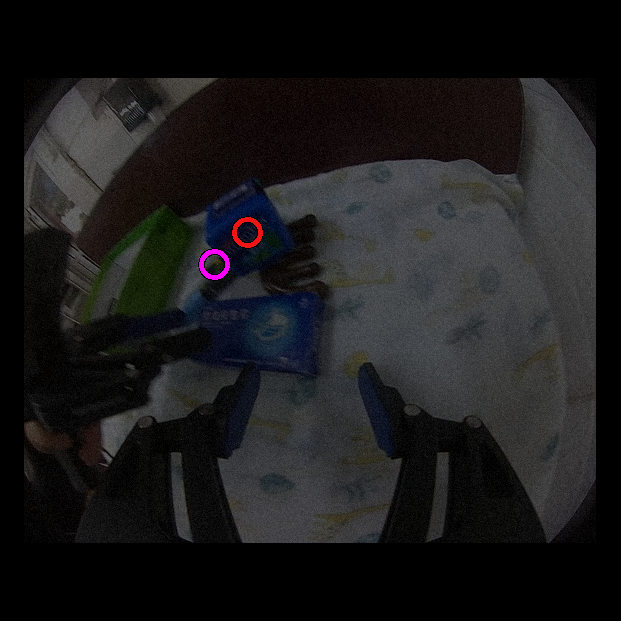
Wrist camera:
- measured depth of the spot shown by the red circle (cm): 14.1
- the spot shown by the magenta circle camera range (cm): 20.5
